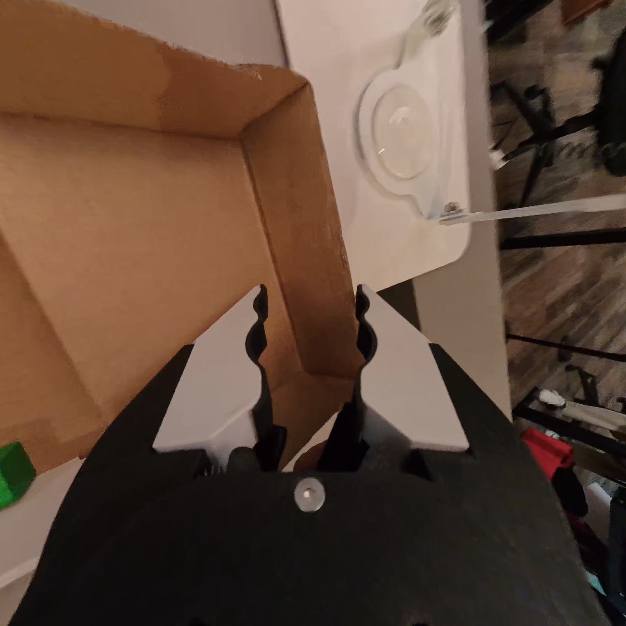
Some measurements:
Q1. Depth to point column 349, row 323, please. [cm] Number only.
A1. 14.5

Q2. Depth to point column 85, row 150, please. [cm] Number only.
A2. 9.6

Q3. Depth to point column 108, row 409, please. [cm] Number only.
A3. 10.4

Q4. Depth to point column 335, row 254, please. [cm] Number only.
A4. 13.5

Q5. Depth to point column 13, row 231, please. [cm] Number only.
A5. 8.3

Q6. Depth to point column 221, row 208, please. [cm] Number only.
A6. 13.4

